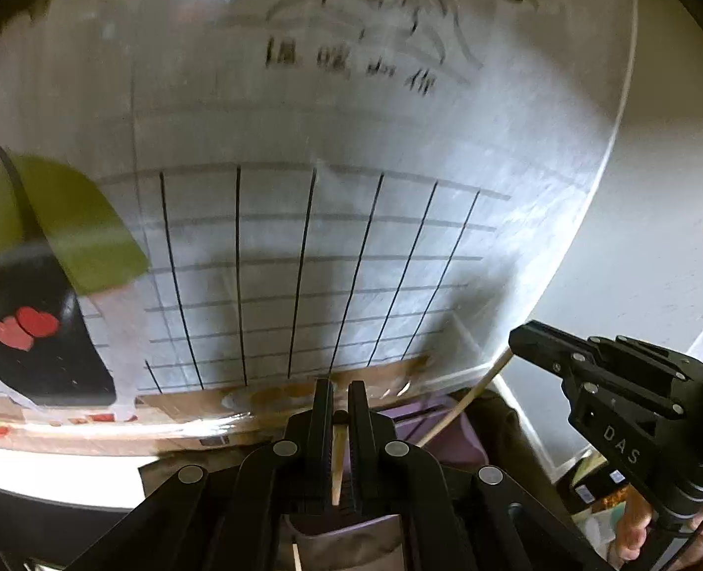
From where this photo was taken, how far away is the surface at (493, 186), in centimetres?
Approximately 20.6 cm.
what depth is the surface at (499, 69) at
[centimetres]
Approximately 14.3 cm.
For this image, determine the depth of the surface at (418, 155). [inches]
Approximately 6.7 in.
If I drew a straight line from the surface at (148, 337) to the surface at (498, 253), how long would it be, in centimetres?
Approximately 30.0 cm.
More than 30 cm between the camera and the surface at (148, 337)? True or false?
False.
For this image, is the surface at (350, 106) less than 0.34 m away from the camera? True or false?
True.
